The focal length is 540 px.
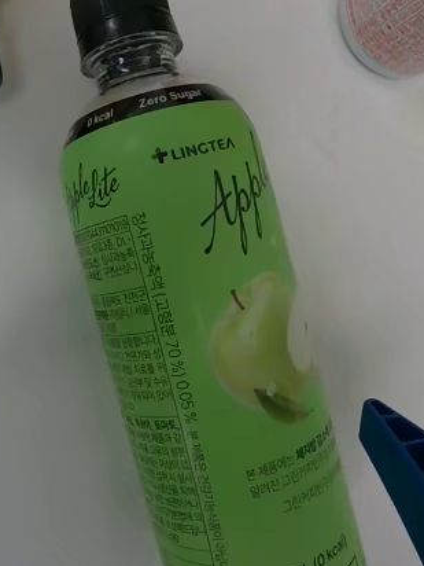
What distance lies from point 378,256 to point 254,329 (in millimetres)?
103

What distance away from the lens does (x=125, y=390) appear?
0.511 feet

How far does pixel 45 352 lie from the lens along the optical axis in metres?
0.19

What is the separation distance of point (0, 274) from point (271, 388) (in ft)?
0.34

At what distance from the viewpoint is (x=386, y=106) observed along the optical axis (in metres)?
0.23

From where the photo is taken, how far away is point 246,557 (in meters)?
0.15

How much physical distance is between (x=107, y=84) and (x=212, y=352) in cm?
8.4

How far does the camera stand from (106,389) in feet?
0.65

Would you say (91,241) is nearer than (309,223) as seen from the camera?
Yes

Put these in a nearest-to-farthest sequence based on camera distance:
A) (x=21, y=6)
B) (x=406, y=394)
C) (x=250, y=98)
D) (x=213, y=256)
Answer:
1. (x=213, y=256)
2. (x=21, y=6)
3. (x=250, y=98)
4. (x=406, y=394)

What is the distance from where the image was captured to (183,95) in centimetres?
14.3

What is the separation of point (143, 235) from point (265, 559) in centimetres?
9.3

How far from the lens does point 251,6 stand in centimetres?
21.0

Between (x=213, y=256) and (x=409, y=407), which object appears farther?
(x=409, y=407)

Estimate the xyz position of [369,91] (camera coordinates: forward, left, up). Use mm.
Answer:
(226, -65, 80)

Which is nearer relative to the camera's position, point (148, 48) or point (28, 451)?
point (148, 48)

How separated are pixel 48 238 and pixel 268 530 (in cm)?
11.8

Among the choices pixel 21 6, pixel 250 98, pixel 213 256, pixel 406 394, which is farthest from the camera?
pixel 406 394

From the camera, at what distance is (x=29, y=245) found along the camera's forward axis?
0.615 ft

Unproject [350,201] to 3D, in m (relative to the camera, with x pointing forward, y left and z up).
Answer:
(0.224, -0.056, 0.034)

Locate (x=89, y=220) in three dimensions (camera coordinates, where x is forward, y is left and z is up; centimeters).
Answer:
(14.6, 3.4, 1.7)

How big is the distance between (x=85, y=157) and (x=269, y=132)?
0.09 m

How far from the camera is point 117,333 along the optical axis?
0.494 feet
